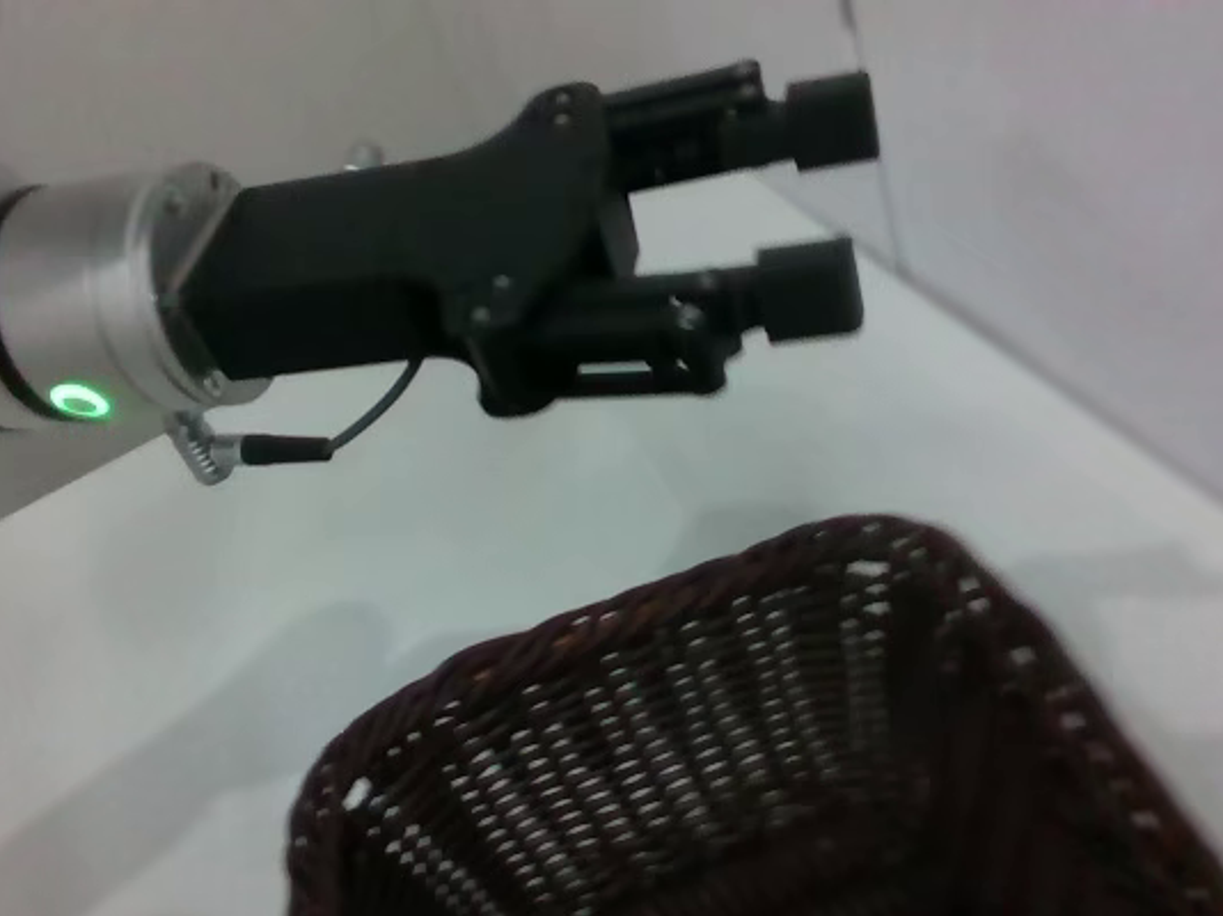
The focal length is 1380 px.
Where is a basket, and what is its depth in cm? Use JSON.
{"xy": [795, 802], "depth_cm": 59.9}
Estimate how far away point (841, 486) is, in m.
0.717
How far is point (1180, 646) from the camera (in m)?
0.593
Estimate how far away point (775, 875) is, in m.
0.584
